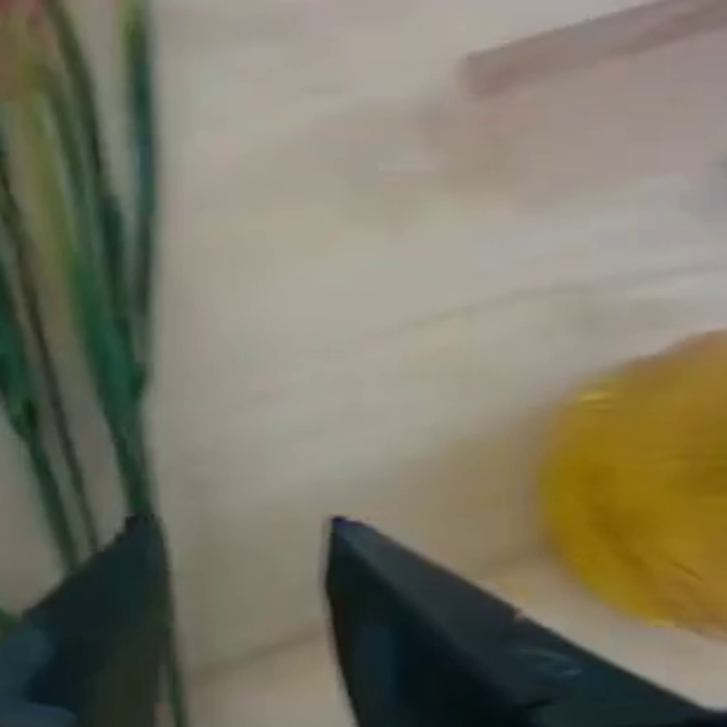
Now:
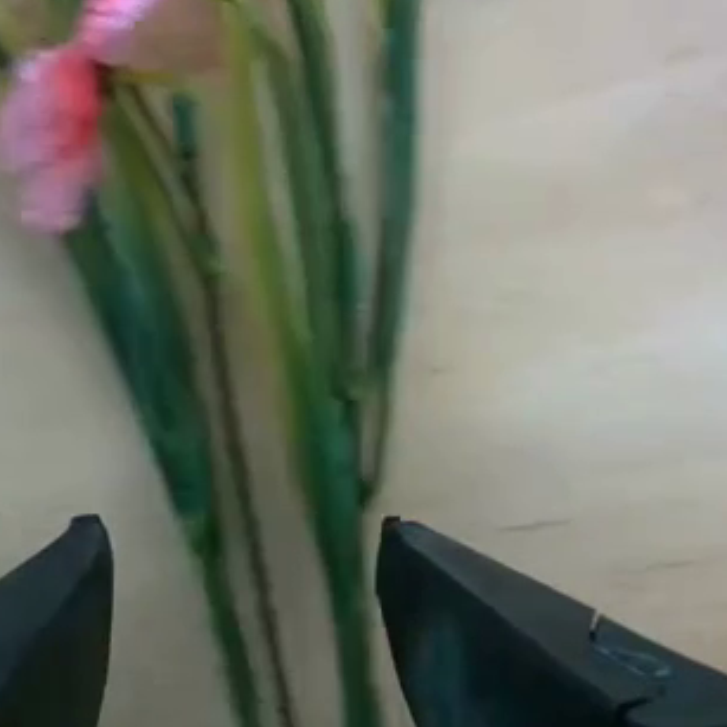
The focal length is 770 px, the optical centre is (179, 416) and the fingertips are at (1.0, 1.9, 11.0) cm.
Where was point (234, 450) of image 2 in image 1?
[43, 362]
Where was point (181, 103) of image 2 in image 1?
out of view
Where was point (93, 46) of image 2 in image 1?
out of view
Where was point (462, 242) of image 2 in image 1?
[193, 213]
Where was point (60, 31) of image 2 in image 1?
out of view
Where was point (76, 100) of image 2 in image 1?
out of view
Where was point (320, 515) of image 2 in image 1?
[108, 400]
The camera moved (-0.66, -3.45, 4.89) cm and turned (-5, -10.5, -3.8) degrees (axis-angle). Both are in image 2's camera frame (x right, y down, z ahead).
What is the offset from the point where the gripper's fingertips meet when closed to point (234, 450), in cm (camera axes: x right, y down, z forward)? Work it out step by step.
Same point in image 1: (43, 362)
Lens distortion: small
With the camera's turn undone = (43, 362) rotated by (5, 10.5, 3.8) degrees = (191, 291)
Shift in y = 291 − 450 = -159 px
Pixels from centre = 291 − 416 = -125 px
Depth = (focal length × move down − pixels from centre × move ahead) ÷ shift = (770 × (-3.45) − (-125) × 4.89) ÷ (-159) = (-2656.5 − (-611.25)) ÷ (-159) = -2045.25 ÷ (-159) = 12.9 cm
Right of the camera = (x − centre x) × depth ÷ focal length = (234 − 179) × 12.9 ÷ 770 = 0.9 cm
Down from the camera = (y − centre y) × depth ÷ focal length = (450 − 416) × 12.9 ÷ 770 = 0.6 cm
From the fingertips = (right, down, depth) − fingertips = (0.9, 0.6, 12.9) − (1.0, 1.9, 11.0) = (-0.1, -1.3, 1.9) cm
Is that point where the fingertips would close? no
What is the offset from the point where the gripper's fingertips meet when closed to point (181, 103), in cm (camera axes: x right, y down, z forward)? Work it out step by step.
Same point in image 1: out of view, so can't triangulate
Depth ≈ 13.1 cm
Right of the camera = (x − centre x) × depth ÷ focal length = (181 − 179) × 13.1 ÷ 770 = 0.0 cm
Down from the camera = (y − centre y) × depth ÷ focal length = (103 − 416) × 13.1 ÷ 770 = -5.3 cm
From the fingertips = (right, down, depth) − fingertips = (0.0, -5.3, 13.1) − (1.0, 1.9, 11.0) = (-1.0, -7.2, 2.1) cm
Is that point where the fingertips would close? no
